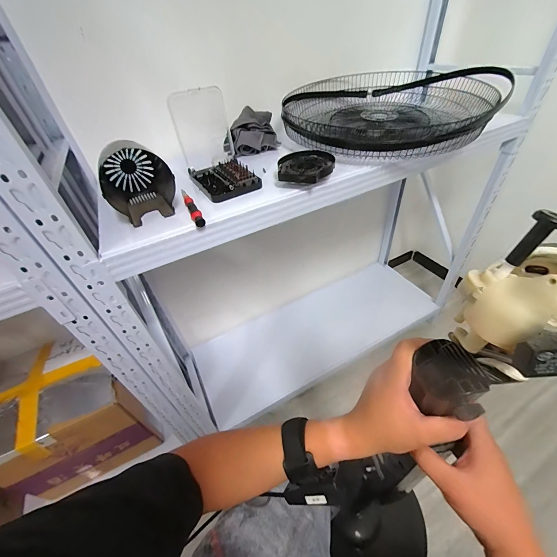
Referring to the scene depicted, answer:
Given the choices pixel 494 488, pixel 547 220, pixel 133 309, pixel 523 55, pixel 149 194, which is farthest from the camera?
pixel 523 55

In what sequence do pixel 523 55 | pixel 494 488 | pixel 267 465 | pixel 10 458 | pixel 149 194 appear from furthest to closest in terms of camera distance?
pixel 523 55 > pixel 10 458 > pixel 149 194 > pixel 267 465 > pixel 494 488

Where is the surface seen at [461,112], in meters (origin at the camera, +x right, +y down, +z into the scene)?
(0.443, -0.402, 0.659)

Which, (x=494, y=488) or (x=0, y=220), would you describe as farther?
(x=0, y=220)

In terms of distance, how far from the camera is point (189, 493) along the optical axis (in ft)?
0.961

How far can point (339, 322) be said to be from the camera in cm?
131.4

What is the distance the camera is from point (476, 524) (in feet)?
0.814

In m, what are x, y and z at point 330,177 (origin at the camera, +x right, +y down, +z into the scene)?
(0.104, -0.204, 0.551)

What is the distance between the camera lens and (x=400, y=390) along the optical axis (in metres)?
0.280

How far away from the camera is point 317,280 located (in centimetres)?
148.6

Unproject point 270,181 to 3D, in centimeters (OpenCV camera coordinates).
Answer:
(-1.7, -20.4, 57.1)

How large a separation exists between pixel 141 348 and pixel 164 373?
0.112 meters

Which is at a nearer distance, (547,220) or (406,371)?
(547,220)

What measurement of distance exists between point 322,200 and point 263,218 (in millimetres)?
139

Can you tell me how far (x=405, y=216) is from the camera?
4.726 ft

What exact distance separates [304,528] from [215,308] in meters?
0.883

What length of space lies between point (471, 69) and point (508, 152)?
272mm

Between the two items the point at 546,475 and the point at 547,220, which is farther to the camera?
the point at 546,475

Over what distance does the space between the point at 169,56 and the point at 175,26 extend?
10.1 cm

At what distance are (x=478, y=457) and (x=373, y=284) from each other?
1187mm

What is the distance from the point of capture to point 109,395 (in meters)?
0.756

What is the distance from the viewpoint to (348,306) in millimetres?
1350

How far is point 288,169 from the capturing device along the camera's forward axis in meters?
0.557
